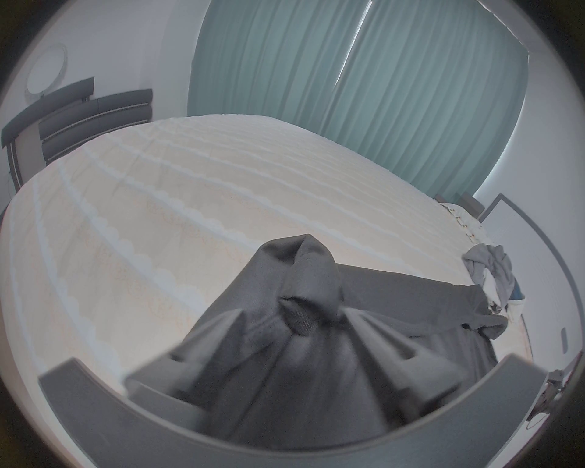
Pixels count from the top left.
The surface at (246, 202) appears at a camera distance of 205 mm.
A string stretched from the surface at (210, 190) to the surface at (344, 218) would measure 210 mm.
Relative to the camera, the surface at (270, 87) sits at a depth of 1112 mm.
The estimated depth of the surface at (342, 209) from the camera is 275 mm.
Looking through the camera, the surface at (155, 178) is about 182 mm away.
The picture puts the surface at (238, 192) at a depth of 216 mm.
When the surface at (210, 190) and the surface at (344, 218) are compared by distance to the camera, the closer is the surface at (210, 190).
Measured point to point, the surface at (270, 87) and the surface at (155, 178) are 1553 mm apart.
